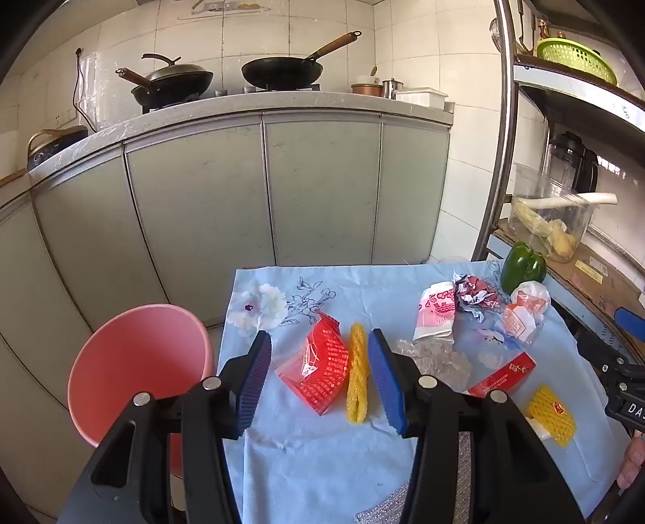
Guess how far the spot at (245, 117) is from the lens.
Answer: 0.546 m.
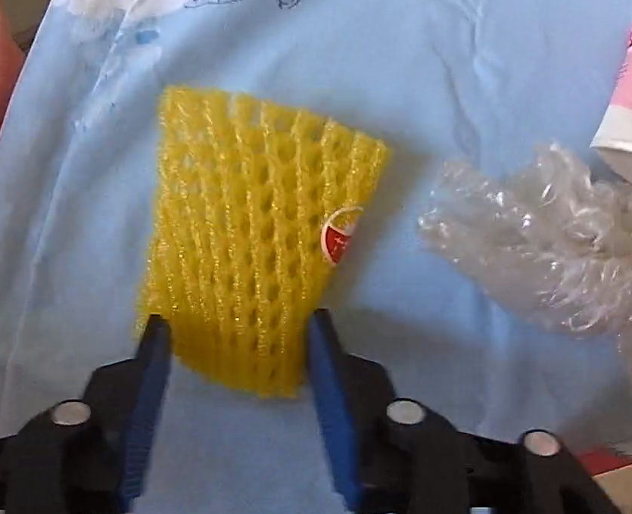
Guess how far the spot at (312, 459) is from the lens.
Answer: 0.125 m.
